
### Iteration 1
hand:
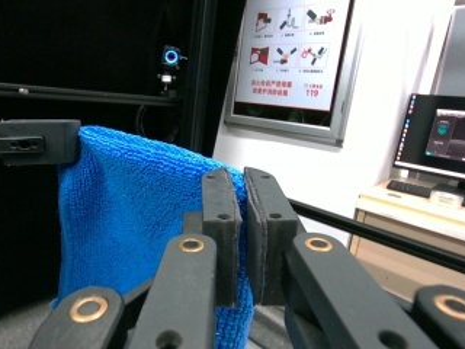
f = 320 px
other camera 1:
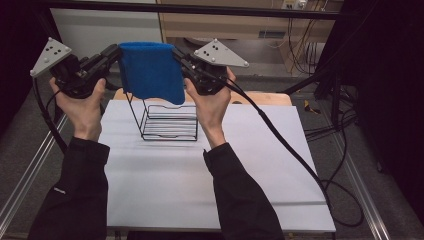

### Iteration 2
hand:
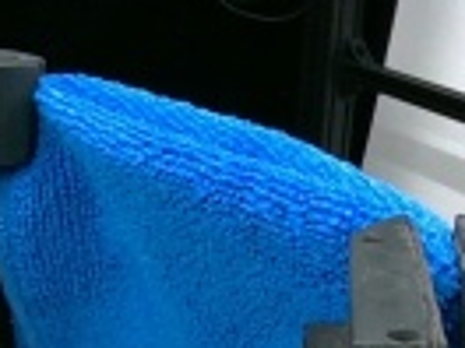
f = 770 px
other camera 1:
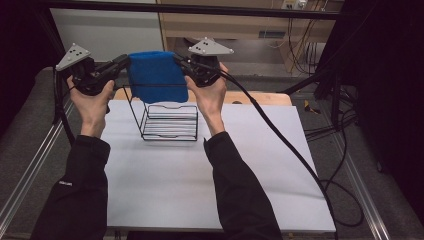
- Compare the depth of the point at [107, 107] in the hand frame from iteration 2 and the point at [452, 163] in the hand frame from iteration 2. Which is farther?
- The point at [452, 163] in the hand frame from iteration 2
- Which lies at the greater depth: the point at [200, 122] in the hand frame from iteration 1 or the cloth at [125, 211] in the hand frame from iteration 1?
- The point at [200, 122] in the hand frame from iteration 1
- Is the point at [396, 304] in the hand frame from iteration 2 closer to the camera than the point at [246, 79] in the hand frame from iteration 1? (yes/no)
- Yes
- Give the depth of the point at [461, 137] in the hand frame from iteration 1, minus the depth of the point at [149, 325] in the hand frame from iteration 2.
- 1.27m
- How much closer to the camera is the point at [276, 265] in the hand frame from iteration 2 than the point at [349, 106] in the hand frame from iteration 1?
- 1.16m
